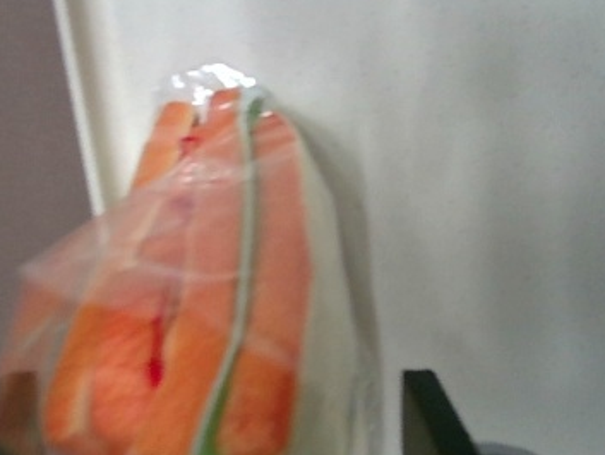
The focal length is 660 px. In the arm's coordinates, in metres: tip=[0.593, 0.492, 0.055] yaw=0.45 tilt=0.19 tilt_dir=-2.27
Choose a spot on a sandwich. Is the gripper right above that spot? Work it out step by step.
Sandwich: pixel (209, 325)
Going straight down, the gripper lands at: (226, 381)
Error right in the picture ≈ 0.005 m (measured parallel to the ground, though from here the point appears left of the landing spot)
Error up in the picture ≈ 0.029 m
Picture right, in the arm's axes = (cos(yaw), sin(yaw)) = (cos(0.45), sin(0.45)) = (0.900, 0.435)
Picture up, in the arm's axes = (-sin(yaw), cos(yaw)) = (-0.435, 0.900)
Move = error right * picture right + error up * picture up = 0.005 * (0.900, 0.435) + 0.029 * (-0.435, 0.900) = (-0.008, 0.028) m
New position = tip + move = (0.593, 0.492) + (-0.008, 0.028) = (0.585, 0.520) m
Length of the move = sqrt((-0.008)^2 + 0.028^2) = 0.029 m
Lined up (within 0.02 m)? 0.029 >= 0.02, so no
